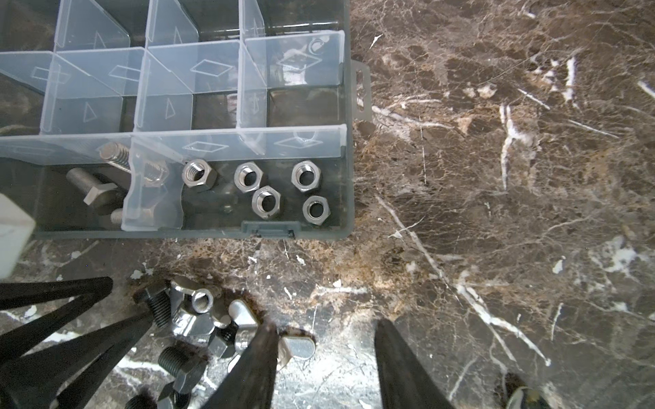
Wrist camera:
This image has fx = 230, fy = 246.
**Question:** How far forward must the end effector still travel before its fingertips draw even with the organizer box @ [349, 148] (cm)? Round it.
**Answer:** 9 cm

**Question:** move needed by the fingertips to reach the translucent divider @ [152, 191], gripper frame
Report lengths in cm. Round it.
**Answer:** left by 13 cm, then up by 2 cm, then forward by 10 cm

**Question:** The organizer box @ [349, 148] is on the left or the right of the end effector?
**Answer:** right

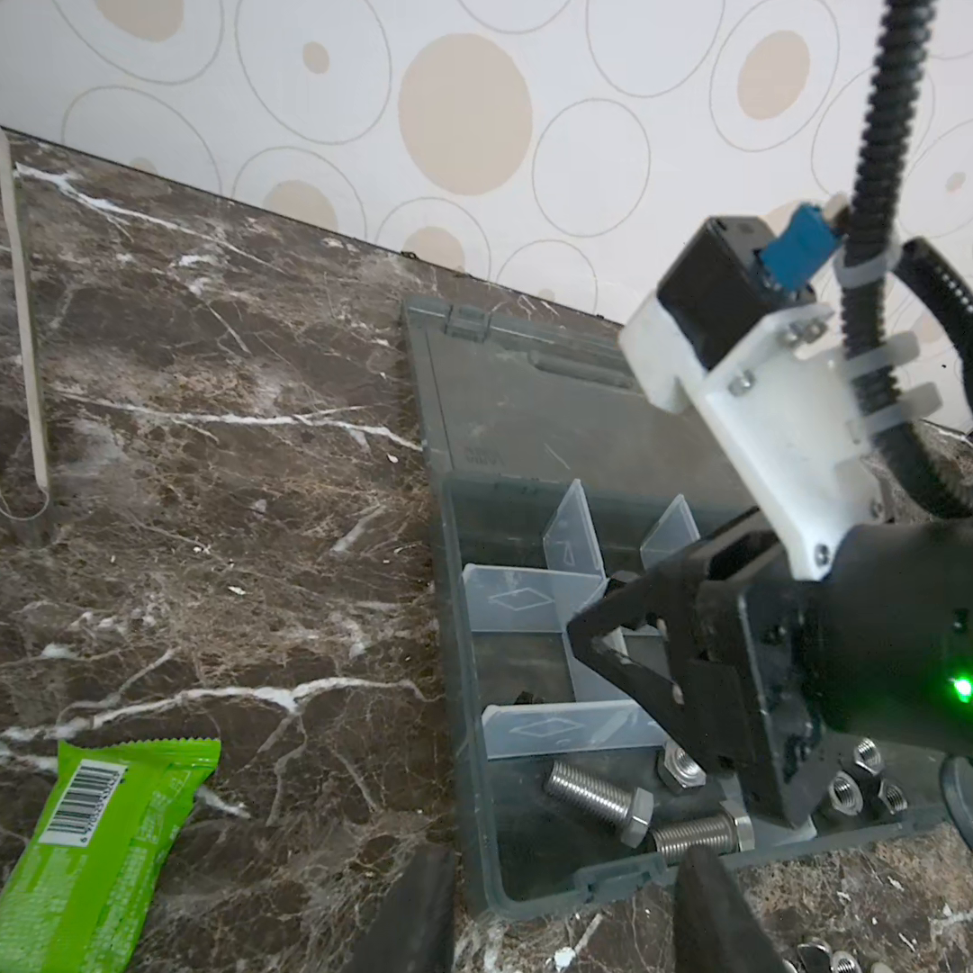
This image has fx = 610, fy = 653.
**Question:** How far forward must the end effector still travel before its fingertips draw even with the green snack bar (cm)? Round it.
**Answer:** 7 cm

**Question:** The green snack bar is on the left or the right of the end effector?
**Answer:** left

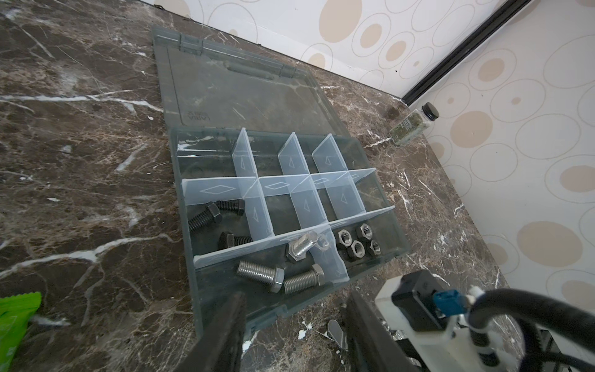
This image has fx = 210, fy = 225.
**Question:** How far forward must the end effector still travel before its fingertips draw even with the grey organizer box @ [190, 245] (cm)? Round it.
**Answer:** 8 cm

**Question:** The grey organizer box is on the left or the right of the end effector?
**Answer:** left

